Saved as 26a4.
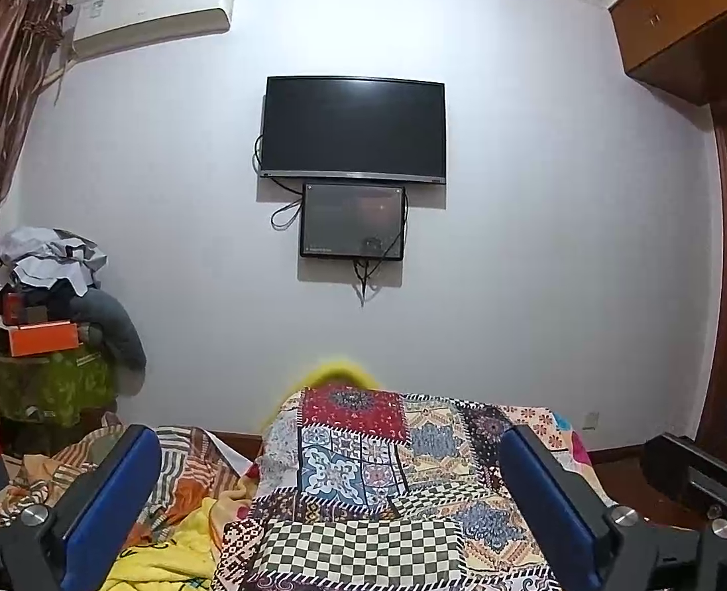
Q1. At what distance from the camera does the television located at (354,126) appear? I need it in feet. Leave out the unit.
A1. 4.9

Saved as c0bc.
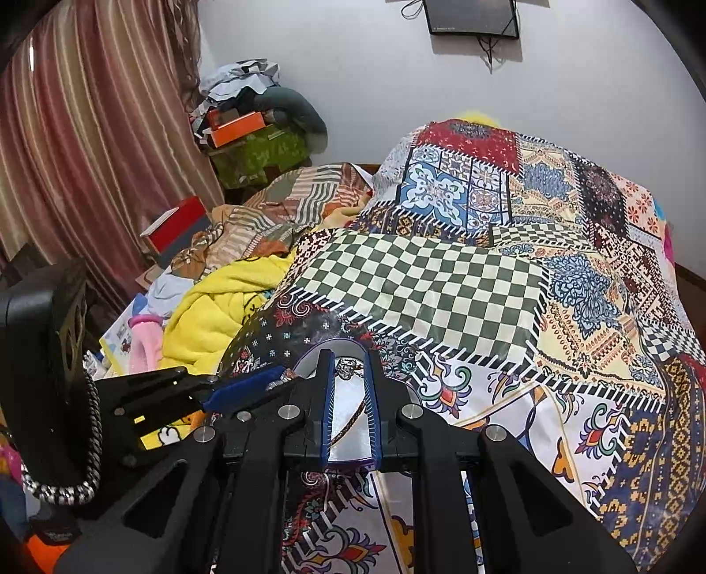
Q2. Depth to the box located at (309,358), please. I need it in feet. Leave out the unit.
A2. 0.7

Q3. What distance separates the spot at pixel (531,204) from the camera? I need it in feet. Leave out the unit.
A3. 1.3

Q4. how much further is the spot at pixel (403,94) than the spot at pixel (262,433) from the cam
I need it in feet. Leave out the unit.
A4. 3.3

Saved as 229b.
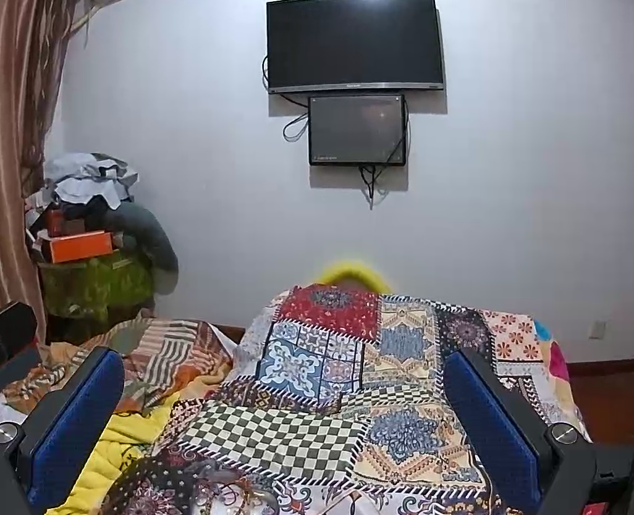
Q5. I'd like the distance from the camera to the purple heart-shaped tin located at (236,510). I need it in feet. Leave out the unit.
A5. 1.1

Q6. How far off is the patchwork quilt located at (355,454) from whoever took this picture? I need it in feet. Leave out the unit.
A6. 1.4

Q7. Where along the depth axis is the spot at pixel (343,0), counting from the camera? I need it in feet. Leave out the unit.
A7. 4.4

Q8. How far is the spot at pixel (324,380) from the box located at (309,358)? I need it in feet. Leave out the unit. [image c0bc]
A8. 0.4

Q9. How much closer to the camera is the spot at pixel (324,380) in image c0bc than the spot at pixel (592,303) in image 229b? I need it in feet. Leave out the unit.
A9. 4.5

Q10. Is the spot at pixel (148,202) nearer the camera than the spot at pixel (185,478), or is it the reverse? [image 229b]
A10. spot at pixel (185,478)

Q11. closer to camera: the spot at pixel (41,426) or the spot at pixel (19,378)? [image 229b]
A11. spot at pixel (41,426)

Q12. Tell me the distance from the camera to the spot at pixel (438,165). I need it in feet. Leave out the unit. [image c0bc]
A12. 1.5

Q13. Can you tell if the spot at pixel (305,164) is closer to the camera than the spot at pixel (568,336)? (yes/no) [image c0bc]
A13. No.

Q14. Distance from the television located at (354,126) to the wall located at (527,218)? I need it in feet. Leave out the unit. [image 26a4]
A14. 2.7

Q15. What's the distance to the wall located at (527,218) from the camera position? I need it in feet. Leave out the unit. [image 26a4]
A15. 5.3

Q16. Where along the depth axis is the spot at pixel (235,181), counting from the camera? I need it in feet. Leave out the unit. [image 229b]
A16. 5.5

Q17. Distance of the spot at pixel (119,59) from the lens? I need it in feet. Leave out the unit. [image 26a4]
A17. 4.9

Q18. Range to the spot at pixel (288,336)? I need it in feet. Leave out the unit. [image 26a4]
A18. 5.3

